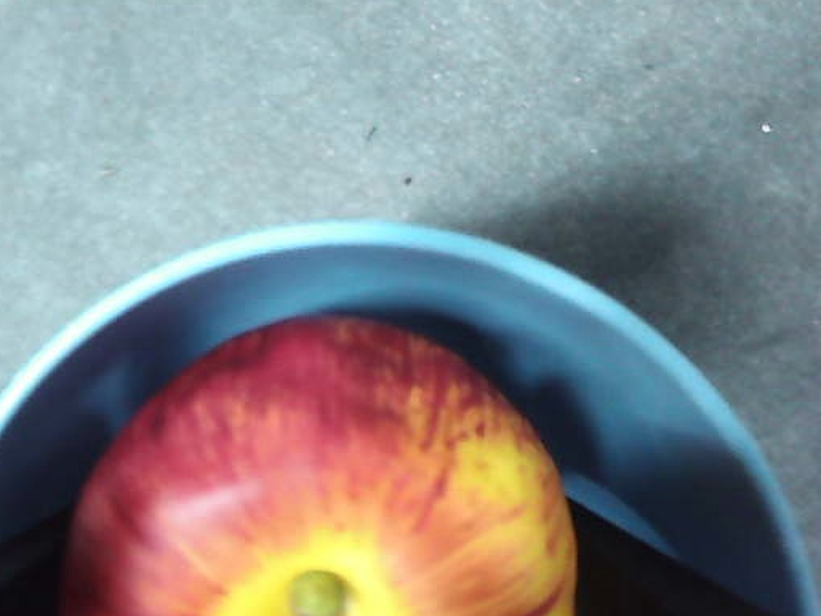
What's the sideways correction so the jaws line up with the blue bowl located at (279, 272)?
0.007 m left
